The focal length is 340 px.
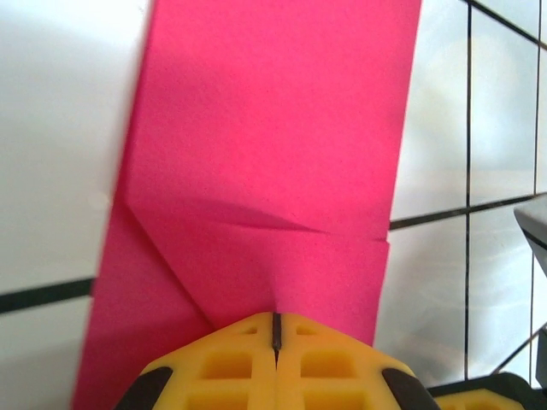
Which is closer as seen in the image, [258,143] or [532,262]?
[258,143]

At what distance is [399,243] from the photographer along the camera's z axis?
5.25 inches

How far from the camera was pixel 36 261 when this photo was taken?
2.47 inches

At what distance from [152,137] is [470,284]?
171 millimetres

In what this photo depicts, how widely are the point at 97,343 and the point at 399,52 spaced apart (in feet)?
0.441

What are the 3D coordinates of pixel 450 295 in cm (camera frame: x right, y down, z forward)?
(8.6, 4.2, 16.1)

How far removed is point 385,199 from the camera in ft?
0.414

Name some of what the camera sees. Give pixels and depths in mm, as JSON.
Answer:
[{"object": "paper", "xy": [273, 145], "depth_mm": 94}]

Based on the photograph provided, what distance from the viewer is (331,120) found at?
107 mm

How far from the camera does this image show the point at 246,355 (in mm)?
70

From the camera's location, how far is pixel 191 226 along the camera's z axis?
0.081 meters

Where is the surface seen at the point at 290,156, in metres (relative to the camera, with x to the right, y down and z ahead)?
(0.005, -0.015, 0.098)

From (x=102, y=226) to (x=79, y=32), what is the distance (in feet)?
0.126

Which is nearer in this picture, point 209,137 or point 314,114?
point 209,137

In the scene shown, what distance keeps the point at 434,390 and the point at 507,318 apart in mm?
119

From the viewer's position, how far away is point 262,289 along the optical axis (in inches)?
3.71

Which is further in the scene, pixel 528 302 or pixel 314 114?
pixel 528 302

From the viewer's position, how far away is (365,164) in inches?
4.66
